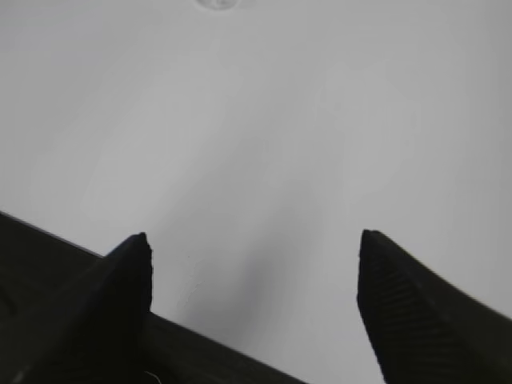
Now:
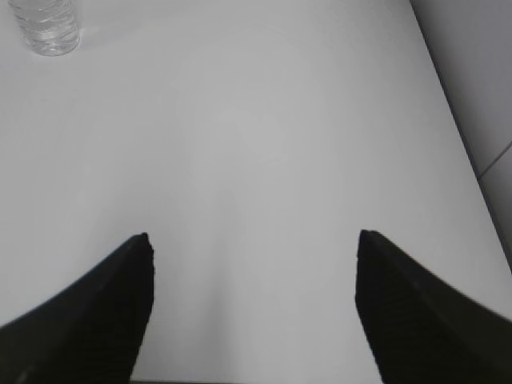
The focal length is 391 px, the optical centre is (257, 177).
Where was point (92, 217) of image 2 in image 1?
[214, 195]
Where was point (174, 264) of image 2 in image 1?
[273, 263]
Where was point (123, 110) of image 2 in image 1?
[265, 100]
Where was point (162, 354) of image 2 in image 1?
[242, 343]
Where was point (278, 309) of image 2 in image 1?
[360, 343]
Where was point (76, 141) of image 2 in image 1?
[218, 120]
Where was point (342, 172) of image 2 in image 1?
[472, 223]
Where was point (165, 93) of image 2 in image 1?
[308, 91]
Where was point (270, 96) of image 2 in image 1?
[413, 118]
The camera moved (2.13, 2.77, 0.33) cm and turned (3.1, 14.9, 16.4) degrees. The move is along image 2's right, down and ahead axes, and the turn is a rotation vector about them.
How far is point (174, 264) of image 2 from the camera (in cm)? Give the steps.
Same point in image 1: (273, 263)
Lens distortion: small
With the camera's turn undone = (273, 263) rotated by (-3.1, -14.9, -16.4) degrees = (199, 293)
Shift in y = 293 − 264 = 29 px
Pixels from centre = 293 − 177 = 116 px
Depth = (focal length × move down − pixels from centre × move ahead) ÷ shift = (391 × 2.77 − 116 × 0.33) ÷ 29 = (1083.07 − 38.28) ÷ 29 = 1044.79 ÷ 29 = 36.0 cm
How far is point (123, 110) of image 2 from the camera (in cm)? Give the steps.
Same point in image 1: (265, 100)
Lens distortion: small
With the camera's turn undone = (265, 100) rotated by (-3.1, -14.9, -16.4) degrees = (143, 135)
Shift in y = 135 − 110 = 25 px
Pixels from centre = 135 − 177 = -42 px
Depth = (focal length × move down − pixels from centre × move ahead) ÷ shift = (391 × 2.77 − (-42) × 0.33) ÷ 25 = (1083.07 − (-13.86)) ÷ 25 = 1096.93 ÷ 25 = 43.9 cm
